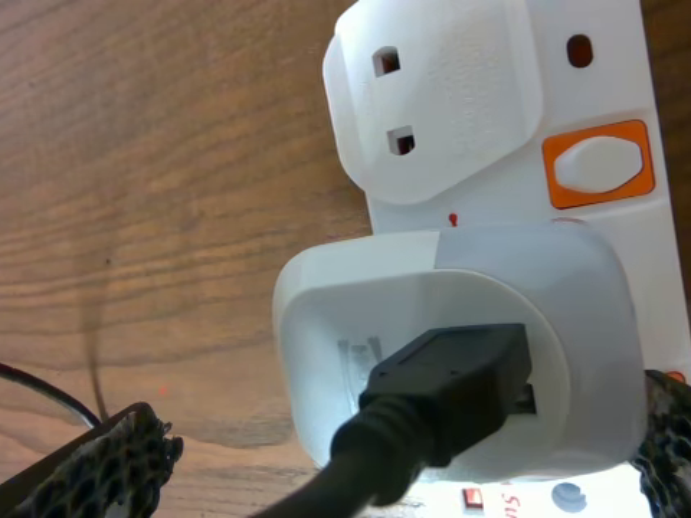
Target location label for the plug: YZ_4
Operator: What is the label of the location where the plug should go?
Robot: The plug should go to the location labelled YZ_4.
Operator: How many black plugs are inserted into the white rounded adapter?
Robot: One black plug
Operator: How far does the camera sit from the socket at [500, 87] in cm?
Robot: 9.3 centimetres
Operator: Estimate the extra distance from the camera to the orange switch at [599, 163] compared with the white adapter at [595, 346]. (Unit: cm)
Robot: 2.4 centimetres
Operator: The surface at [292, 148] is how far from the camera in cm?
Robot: 15.0 centimetres
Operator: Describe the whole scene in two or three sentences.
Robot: A white power strip lies on a brown wood-grain surface, with a white rounded adapter on it and a black plug and cable attached to the adapter. Next to the adapter is a white piece with two slots, beside a white rocker switch set in an orange frame. Dark, textured gripper fingers show at the lower left and right edges.
